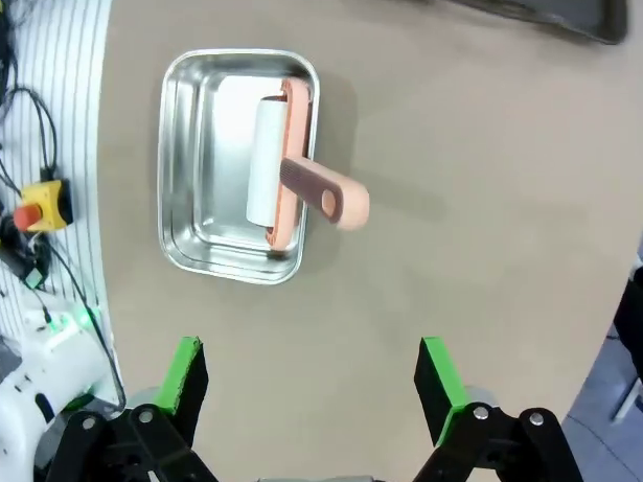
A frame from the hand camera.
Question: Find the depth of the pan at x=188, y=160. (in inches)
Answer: The pan at x=188, y=160 is at a depth of 13.0 in.

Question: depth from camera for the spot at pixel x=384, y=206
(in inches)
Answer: The spot at pixel x=384, y=206 is at a depth of 13.1 in.

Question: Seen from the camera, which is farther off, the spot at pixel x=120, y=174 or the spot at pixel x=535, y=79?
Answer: Checking the spot at pixel x=120, y=174 against the spot at pixel x=535, y=79, the farther from the camera turns out to be the spot at pixel x=120, y=174.

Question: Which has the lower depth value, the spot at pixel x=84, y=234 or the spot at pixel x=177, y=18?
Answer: Looking at the spot at pixel x=84, y=234 and the spot at pixel x=177, y=18, what sits nearer the lens is the spot at pixel x=177, y=18.

